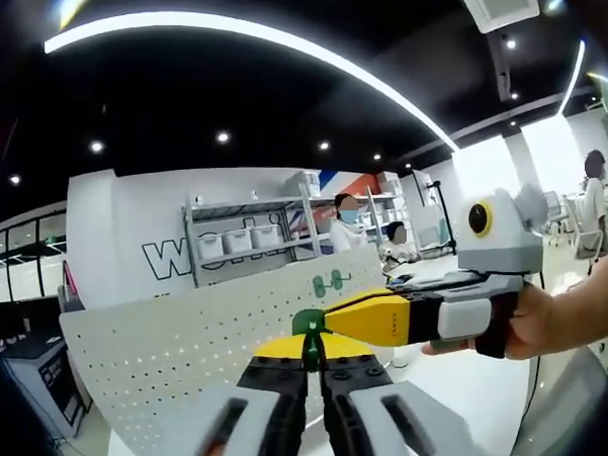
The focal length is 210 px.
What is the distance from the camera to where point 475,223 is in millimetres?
124

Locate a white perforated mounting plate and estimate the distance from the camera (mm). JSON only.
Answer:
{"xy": [182, 356], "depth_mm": 246}

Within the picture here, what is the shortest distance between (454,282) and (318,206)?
3.514 meters

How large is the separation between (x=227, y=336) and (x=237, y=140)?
3.037m

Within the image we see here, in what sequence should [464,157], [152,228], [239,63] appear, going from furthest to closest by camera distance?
[464,157]
[152,228]
[239,63]

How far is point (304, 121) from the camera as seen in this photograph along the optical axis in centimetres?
287.5

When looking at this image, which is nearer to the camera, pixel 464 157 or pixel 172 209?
pixel 172 209

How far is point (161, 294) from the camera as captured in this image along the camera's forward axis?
6.707 ft

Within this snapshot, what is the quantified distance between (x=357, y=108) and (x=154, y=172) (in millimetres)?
3015

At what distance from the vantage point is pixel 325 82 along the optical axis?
7.083ft

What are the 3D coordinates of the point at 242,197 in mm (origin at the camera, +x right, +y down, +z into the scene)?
(-890, -440, 2981)

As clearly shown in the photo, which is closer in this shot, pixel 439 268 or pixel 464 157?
pixel 439 268

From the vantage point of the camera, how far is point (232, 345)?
0.972ft

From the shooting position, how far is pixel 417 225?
17.025 feet

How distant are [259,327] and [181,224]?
2536 millimetres

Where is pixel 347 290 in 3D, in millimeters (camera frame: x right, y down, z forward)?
(98, 141, 462)

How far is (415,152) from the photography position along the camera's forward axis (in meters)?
4.423

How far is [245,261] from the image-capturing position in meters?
2.788
